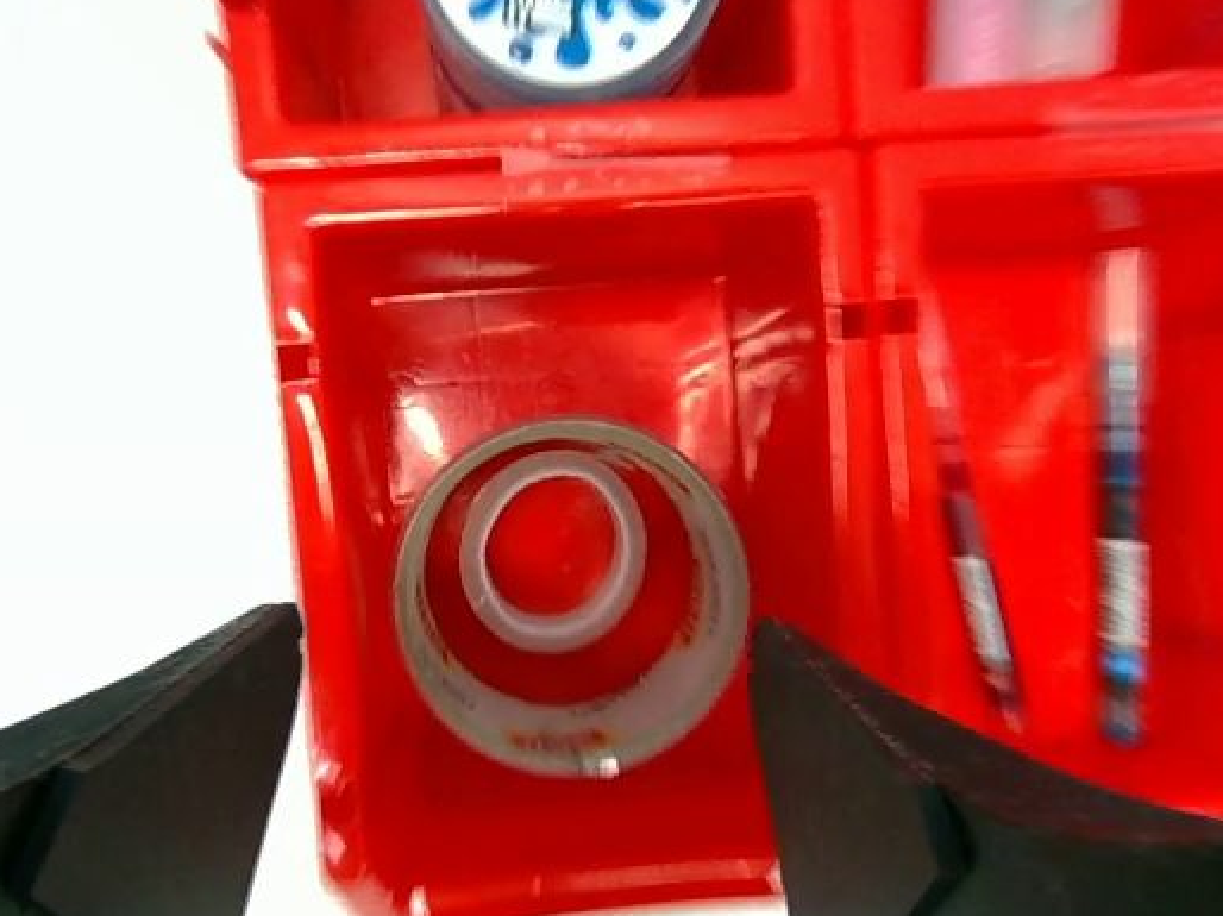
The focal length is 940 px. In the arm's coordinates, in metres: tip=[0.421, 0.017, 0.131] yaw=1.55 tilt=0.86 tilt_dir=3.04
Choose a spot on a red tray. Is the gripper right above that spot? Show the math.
Red tray: pixel (988, 236)
Where the gripper would land: (499, 578)
Gap right in the image ≈ 0.120 m
Gap up in the image ≈ 0.089 m
Image right, in the arm's axes = (cos(yaw), sin(yaw)) = (cos(1.55), sin(1.55)) = (0.021, 1.000)
Image up, in the arm's axes = (-sin(yaw), cos(yaw)) = (-1.000, 0.021)
Move = gap right · image right + gap up · image up = 0.120 · (0.021, 1.000) + 0.089 · (-1.000, 0.021) = (-0.086, 0.122) m
New position = tip + move = (0.421, 0.017) + (-0.086, 0.122) = (0.335, 0.139) m
Distance to move = √((-0.086)² + 0.122²) = 0.149 m
Lined up (within 0.02 m)? 0.149 ≥ 0.02, so no
